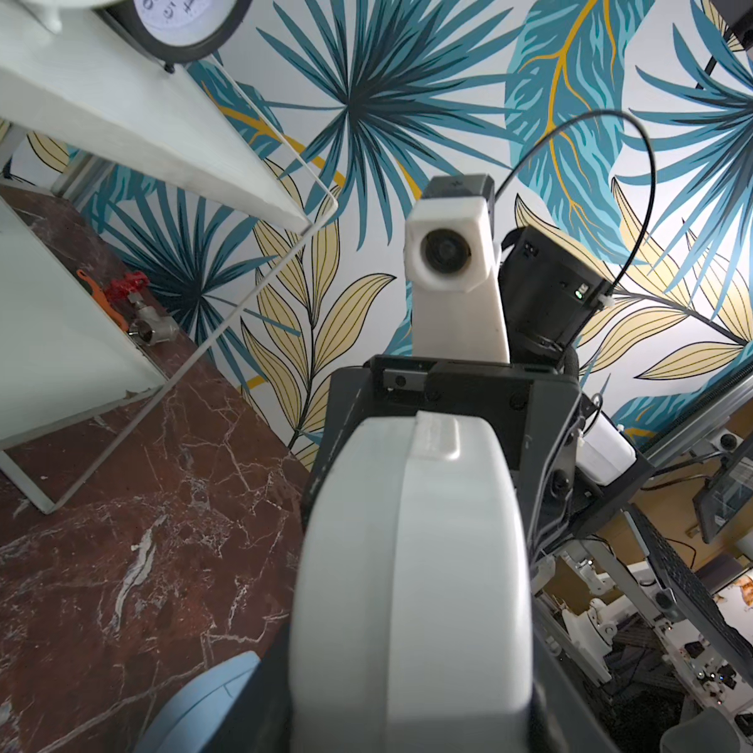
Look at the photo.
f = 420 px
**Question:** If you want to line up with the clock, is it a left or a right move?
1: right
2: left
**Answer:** 2

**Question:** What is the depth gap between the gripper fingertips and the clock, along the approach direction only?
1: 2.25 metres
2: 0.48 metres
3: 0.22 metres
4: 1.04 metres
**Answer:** 3

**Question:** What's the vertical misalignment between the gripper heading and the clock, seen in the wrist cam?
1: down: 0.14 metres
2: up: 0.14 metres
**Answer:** 2

